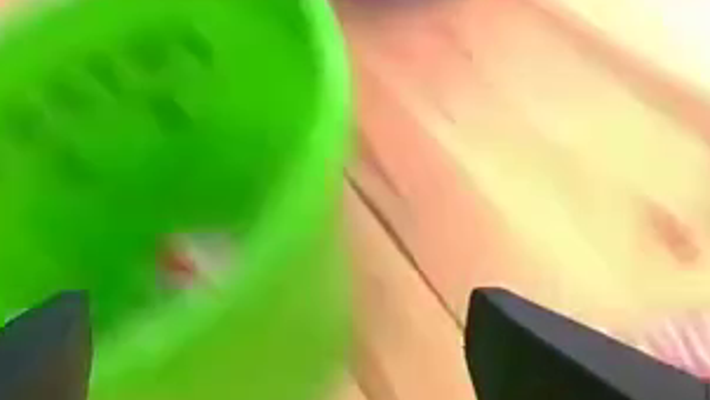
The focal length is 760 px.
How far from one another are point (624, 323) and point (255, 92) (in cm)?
15.3

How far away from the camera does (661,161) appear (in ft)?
1.05

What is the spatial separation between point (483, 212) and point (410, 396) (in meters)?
0.08

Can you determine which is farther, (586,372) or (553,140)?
(553,140)

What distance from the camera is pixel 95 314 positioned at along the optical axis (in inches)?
12.06

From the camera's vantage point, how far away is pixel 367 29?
1.332 ft

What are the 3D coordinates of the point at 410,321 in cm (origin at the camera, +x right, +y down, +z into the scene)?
(2.0, 4.6, 30.1)

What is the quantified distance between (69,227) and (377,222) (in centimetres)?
12.9

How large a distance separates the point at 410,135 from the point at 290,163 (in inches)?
3.24

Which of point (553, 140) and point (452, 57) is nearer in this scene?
point (553, 140)

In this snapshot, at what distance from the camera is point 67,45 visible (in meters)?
0.27

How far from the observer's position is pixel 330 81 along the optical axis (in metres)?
0.19

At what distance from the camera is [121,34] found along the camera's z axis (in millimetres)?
272

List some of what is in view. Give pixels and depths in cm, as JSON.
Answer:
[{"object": "green basket", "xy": [95, 184], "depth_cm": 30.3}]

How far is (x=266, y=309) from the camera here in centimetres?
18.5

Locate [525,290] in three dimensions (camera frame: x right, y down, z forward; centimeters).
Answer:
(6.1, 3.4, 29.8)

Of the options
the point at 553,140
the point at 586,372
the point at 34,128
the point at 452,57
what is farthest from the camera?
the point at 452,57

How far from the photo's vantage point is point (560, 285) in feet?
0.97
